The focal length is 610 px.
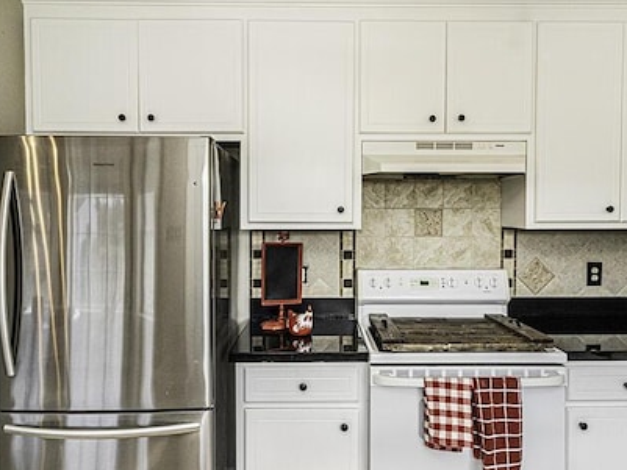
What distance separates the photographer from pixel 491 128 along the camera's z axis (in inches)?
104

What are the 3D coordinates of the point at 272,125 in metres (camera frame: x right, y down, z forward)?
(-0.18, -0.48, 2.63)

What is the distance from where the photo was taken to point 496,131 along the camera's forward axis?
2.64 metres

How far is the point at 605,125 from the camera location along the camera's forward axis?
104 inches

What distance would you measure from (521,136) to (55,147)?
188 cm

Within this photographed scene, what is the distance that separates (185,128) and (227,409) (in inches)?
47.6

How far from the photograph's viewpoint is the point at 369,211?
9.74ft

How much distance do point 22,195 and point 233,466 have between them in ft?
5.39

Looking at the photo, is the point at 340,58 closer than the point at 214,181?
No

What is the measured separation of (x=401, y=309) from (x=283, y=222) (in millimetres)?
745

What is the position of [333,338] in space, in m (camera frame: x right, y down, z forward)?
(0.09, 0.45, 2.66)

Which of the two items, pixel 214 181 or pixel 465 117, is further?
pixel 465 117

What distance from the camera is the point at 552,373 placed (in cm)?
230

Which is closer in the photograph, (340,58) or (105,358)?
(105,358)

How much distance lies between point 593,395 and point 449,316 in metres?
0.73

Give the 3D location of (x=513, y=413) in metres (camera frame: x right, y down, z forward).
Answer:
(0.75, 0.66, 2.26)

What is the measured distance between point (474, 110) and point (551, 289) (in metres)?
1.01

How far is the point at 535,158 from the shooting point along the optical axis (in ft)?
8.68

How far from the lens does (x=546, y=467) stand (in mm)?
2322

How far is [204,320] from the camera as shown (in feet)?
7.05

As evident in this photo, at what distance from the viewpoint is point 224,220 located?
7.90 feet
